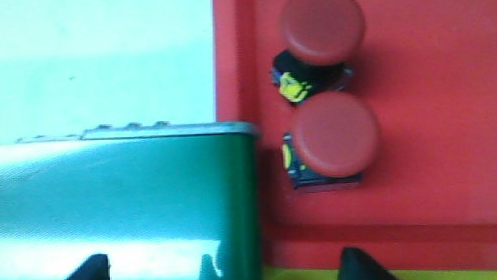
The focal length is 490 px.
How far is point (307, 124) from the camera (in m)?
0.213
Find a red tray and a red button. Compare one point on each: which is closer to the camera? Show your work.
Red tray: pixel (449, 63), depth: about 28.9 cm
Red button: pixel (322, 25), depth: about 22.1 cm
Comparison: 22.1 < 28.9
Answer: red button
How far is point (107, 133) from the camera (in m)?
0.227
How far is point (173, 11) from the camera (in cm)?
31.7
